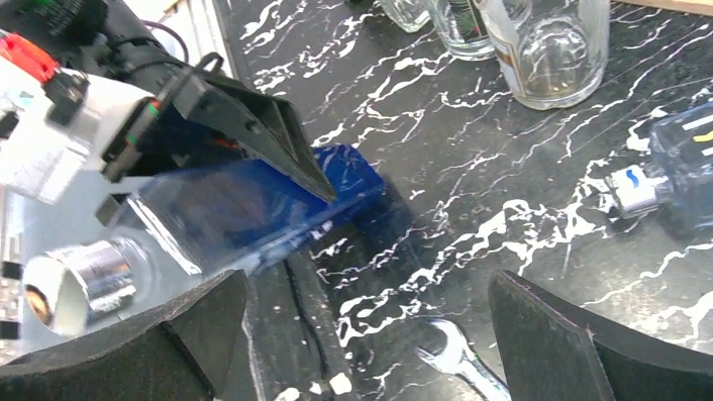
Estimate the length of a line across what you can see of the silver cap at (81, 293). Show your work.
True size ≈ 3.0 cm
Edge pixels: (66, 247), (91, 321)
Apparent size = √((91 - 66)² + (321 - 247)²) = 78 px
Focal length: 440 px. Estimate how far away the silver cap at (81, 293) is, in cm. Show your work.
Depth = focal length × true size / apparent size = 440 × 3.0 / 78 = 16.9 cm
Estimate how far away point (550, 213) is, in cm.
37.2
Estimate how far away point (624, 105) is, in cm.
37.1
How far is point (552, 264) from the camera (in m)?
0.359
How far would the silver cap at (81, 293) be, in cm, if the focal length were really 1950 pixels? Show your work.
Depth = focal length × true size / apparent size = 1950 × 3.0 / 78 = 75.0 cm
